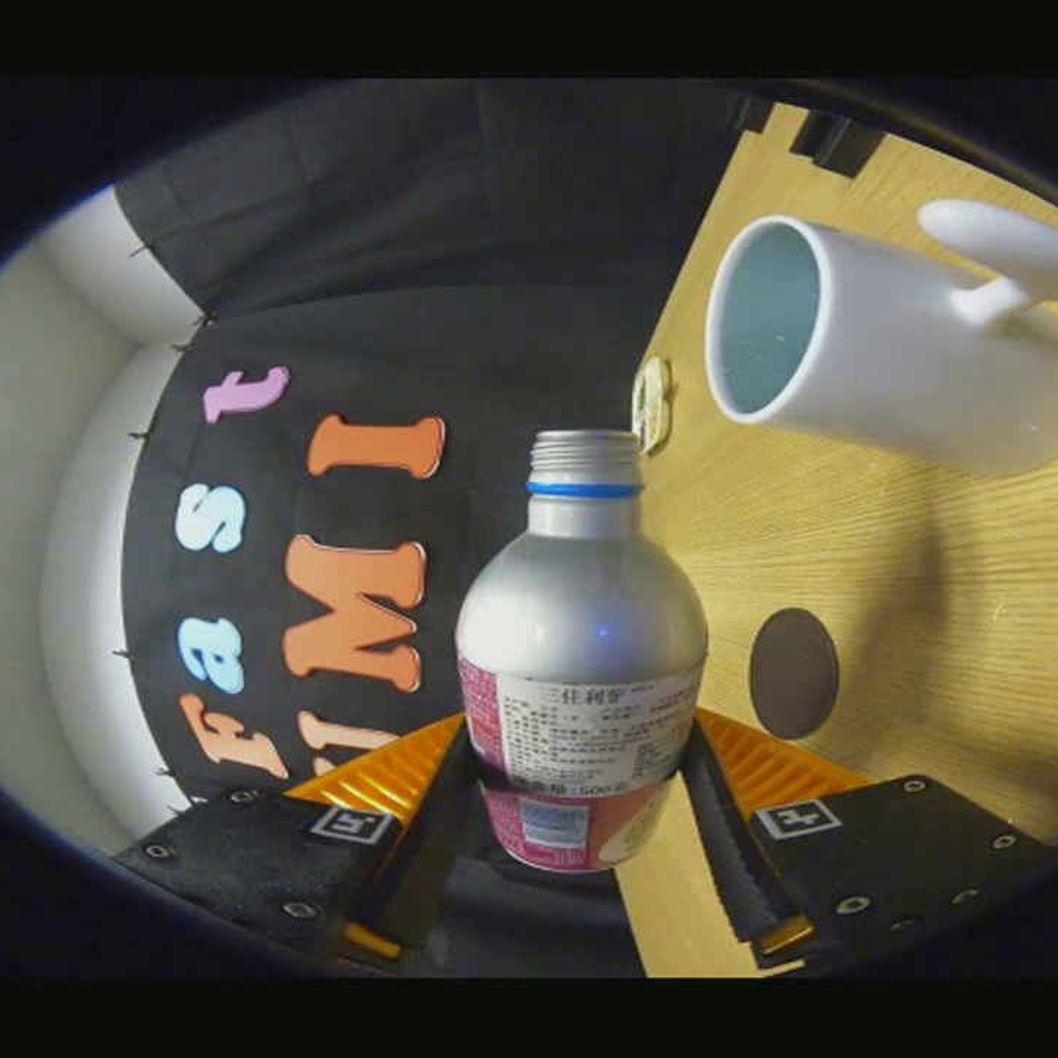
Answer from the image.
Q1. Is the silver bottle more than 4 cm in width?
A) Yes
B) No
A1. A

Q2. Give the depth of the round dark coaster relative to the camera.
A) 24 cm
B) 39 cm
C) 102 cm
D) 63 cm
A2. A

